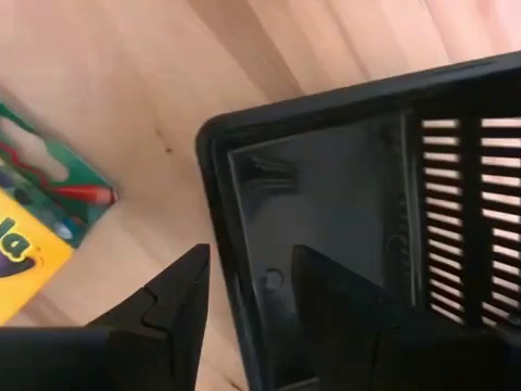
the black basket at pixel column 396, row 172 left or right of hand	right
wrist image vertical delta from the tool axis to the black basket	up 0.010 metres
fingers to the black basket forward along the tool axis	0.058 metres
